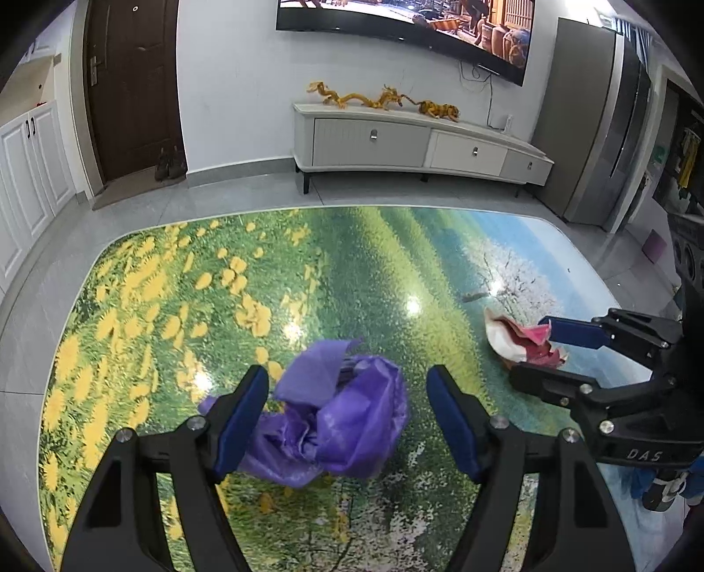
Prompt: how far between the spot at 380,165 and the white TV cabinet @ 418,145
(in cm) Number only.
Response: 22.5

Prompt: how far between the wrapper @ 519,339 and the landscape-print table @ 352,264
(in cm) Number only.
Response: 12.8

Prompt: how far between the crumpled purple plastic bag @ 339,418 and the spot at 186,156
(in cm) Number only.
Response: 157.4

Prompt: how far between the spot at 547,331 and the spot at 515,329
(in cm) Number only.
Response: 2.1

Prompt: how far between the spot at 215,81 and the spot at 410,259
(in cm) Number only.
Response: 138.5

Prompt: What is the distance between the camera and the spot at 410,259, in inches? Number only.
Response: 8.3

